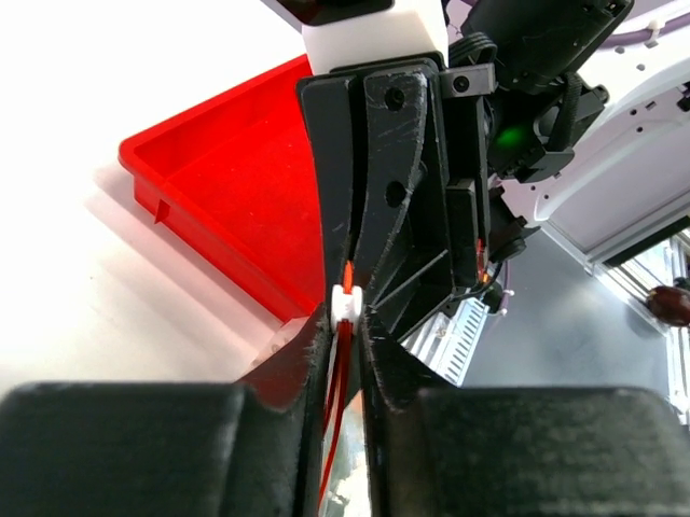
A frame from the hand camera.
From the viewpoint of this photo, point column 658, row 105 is 16 inches away.
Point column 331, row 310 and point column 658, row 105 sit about 17 inches from each other.
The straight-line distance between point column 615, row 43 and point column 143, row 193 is 17 inches.
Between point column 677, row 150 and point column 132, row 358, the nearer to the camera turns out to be point column 132, row 358.
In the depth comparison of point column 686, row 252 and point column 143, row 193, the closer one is point column 143, row 193.
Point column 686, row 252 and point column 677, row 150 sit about 25 inches from each other.
